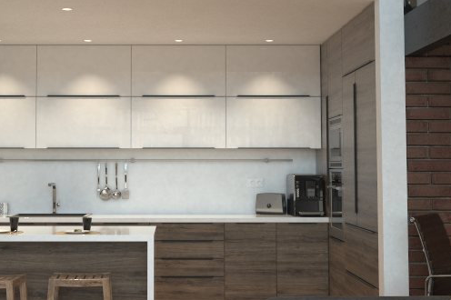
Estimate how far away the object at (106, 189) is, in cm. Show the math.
Edges: (116, 162), (116, 199)
Actual size ≈ 35.2 cm
Size in pixels = 199 - 162 = 37 px
Focal length ≈ 810 px
Depth = focal length * actual size / size in pixels = 810 * 35.2 / 37 = 770.6 cm
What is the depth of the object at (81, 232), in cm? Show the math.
Edges: (56, 232), (100, 232)
Actual size ≈ 29.4 cm
Size in pixels = 100 - 56 = 44 px
Depth = focal length * actual size / size in pixels = 810 * 29.4 / 44 = 541.2 cm
